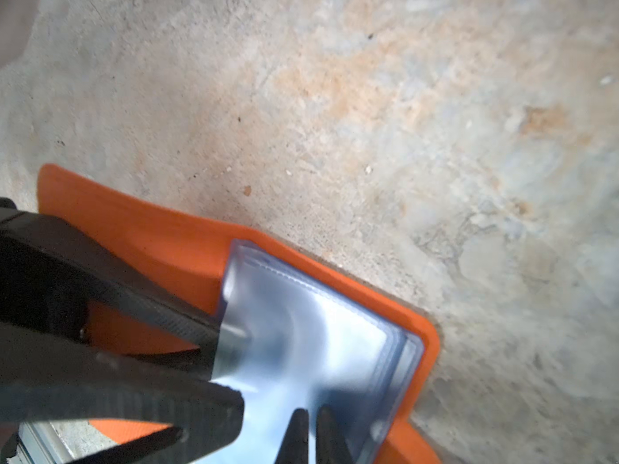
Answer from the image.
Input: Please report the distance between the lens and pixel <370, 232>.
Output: Approximately 9.1 centimetres.
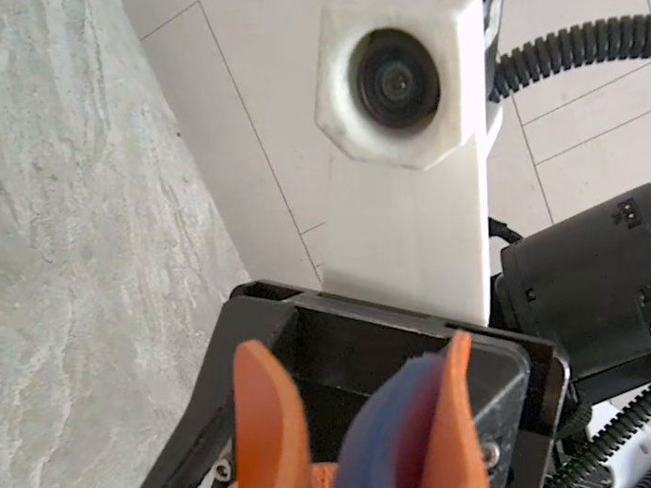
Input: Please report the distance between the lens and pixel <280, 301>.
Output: Approximately 17.0 centimetres.
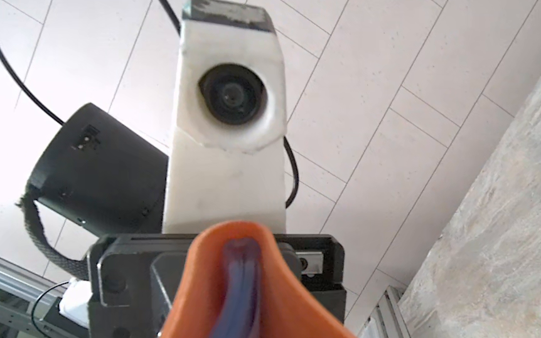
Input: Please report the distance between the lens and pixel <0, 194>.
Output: Approximately 80.7 centimetres.
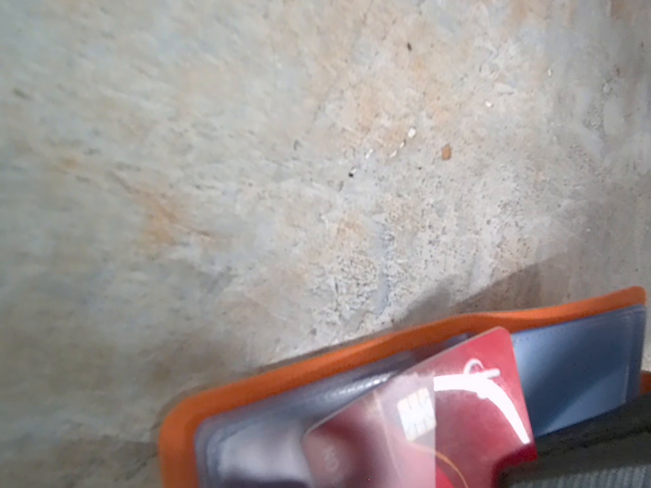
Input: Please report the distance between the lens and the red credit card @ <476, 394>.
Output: Approximately 10.7 centimetres.
